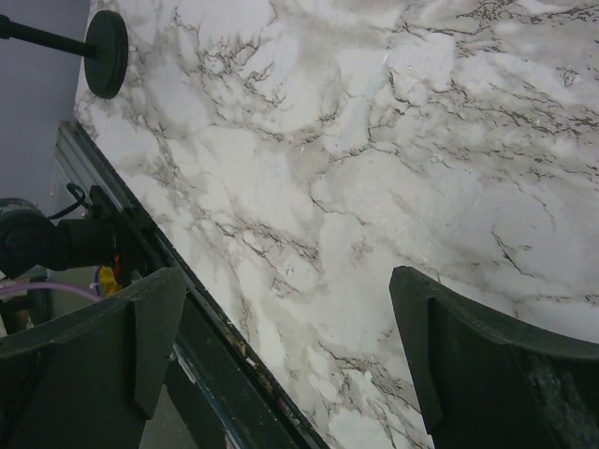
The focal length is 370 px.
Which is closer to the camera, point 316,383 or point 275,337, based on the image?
point 316,383

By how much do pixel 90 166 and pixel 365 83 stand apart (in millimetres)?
484

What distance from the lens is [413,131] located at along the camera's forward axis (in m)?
0.216

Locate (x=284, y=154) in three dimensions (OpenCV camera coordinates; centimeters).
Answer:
(-1.3, -5.6, 28.6)

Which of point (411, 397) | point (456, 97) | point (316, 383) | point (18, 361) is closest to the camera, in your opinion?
point (18, 361)

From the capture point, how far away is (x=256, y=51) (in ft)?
0.989

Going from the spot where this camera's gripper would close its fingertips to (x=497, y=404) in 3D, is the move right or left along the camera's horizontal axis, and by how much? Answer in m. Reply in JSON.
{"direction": "right", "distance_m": 0.043}

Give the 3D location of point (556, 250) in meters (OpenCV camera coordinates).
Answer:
(0.121, 0.011, 0.172)

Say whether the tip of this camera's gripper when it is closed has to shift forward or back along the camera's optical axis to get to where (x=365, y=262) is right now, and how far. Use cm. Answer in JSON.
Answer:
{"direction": "forward", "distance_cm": 9.3}

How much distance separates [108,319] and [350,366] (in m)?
0.198

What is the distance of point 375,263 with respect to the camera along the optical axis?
0.779 ft

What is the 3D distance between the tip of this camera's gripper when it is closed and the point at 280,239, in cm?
14.5

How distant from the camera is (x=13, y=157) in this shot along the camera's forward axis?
62.3cm

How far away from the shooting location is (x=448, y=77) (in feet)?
0.660

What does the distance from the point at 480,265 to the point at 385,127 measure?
99 millimetres

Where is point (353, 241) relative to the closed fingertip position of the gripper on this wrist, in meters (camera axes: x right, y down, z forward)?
(0.041, -0.009, 0.099)

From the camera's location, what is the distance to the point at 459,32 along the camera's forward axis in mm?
196

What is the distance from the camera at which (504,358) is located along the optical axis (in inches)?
2.60

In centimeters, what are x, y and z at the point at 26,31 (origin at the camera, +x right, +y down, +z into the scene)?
(-31.6, -22.4, 41.7)

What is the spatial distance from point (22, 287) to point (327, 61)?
0.400 meters

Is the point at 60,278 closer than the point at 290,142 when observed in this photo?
No

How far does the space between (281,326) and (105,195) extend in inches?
14.36

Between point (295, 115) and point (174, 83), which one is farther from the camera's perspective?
point (174, 83)

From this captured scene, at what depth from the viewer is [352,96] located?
0.797 feet

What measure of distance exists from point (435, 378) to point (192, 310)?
12.98 inches

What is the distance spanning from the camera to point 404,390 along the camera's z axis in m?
0.228

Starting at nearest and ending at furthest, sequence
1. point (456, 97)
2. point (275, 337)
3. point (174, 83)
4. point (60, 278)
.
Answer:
point (456, 97) < point (275, 337) < point (174, 83) < point (60, 278)
